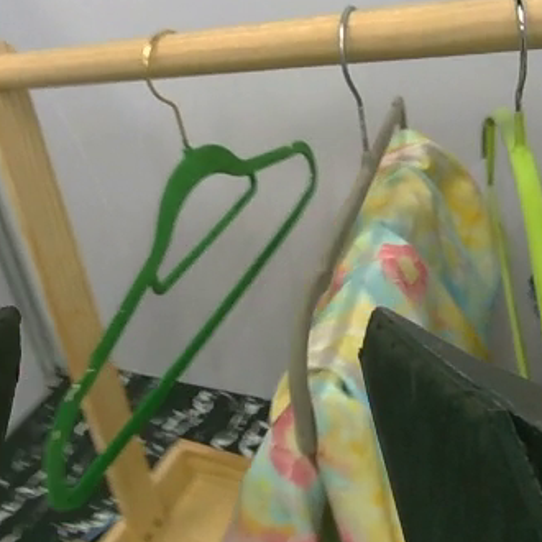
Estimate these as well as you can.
How far should you strafe to line up with the floral garment near 421,257? Tell me briefly.

Taken left-right from the claw, the floral garment near 421,257 is located 0.148 m right.

Need depth of the floral garment near 421,257 from the camera. Tell me briefly.

The distance from the camera to the floral garment near 421,257 is 0.409 m.

